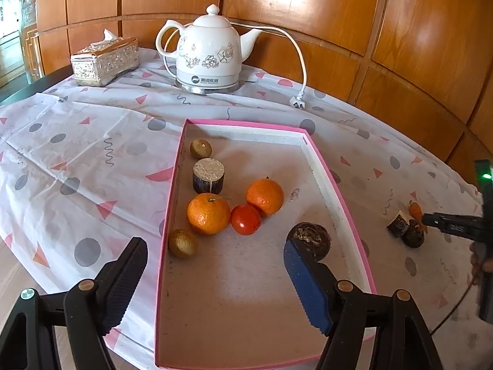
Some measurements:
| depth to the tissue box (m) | 0.443 |
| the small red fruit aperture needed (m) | 0.029 |
